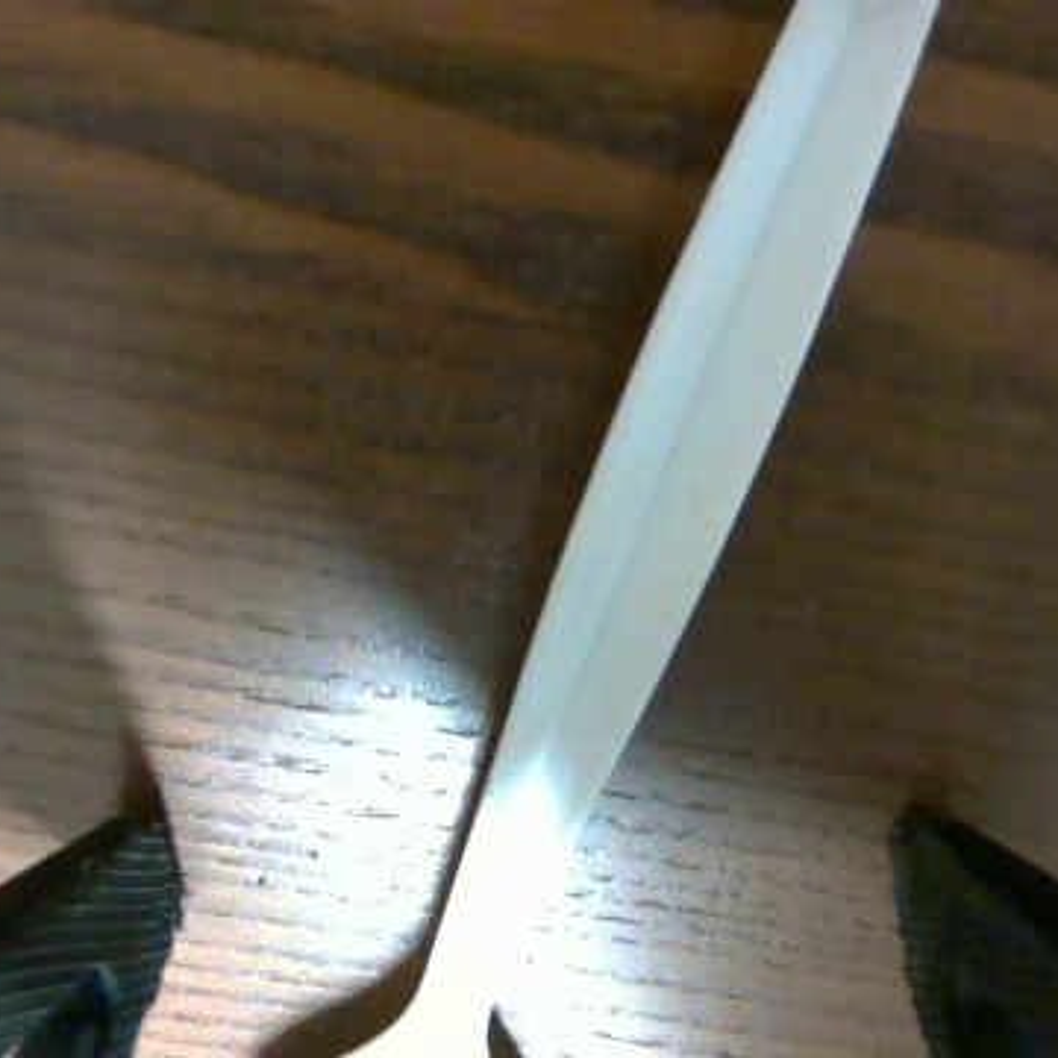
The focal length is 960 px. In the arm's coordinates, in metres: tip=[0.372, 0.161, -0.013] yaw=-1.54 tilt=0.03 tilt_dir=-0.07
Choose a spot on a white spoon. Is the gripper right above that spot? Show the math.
White spoon: at (747, 289)
Where the gripper would land: (514, 869)
Offset right in the image ≈ 0.017 m
Offset up in the image ≈ 0.058 m
Image right, in the arm's axes = (cos(yaw), sin(yaw)) = (cos(-1.54), sin(-1.54)) = (0.031, -1.000)
Image up, in the arm's axes = (-sin(yaw), cos(yaw)) = (1.000, 0.031)
Move = offset right × image right + offset up × image up = 0.017 × (0.031, -1.000) + 0.058 × (1.000, 0.031) = (0.059, -0.015) m
New position = tip + move = (0.372, 0.161) + (0.059, -0.015) = (0.431, 0.146) m
Distance to move = √(0.059² + (-0.015)²) = 0.061 m
Lined up (within 0.02 m)? 0.061 ≥ 0.02, so no
